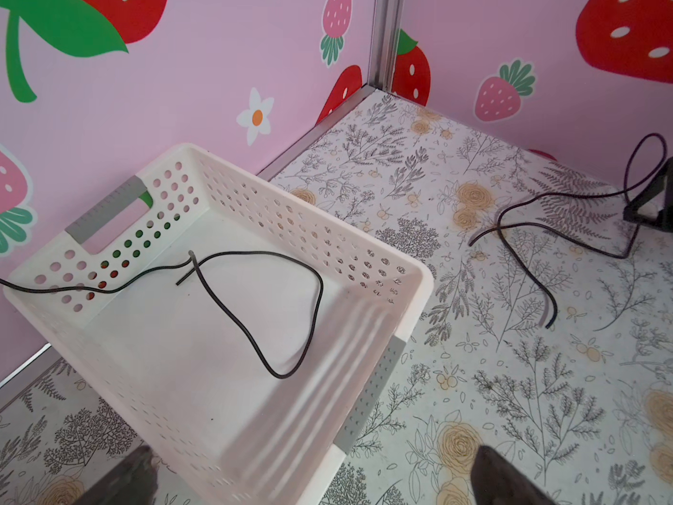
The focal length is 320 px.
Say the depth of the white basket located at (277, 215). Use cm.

In camera coordinates, the white basket located at (277, 215) has a depth of 33.2 centimeters.

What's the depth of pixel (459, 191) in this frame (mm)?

The range from the camera to pixel (459, 191) is 427 millimeters.

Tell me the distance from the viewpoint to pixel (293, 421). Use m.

Relative to the camera, pixel (293, 421) sits at a depth of 0.266 meters.

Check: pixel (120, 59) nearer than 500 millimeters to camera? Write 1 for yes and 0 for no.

1

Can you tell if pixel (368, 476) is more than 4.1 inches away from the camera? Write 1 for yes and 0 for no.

1

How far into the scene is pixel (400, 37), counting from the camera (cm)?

The camera sees pixel (400, 37) at a depth of 56.0 centimeters.

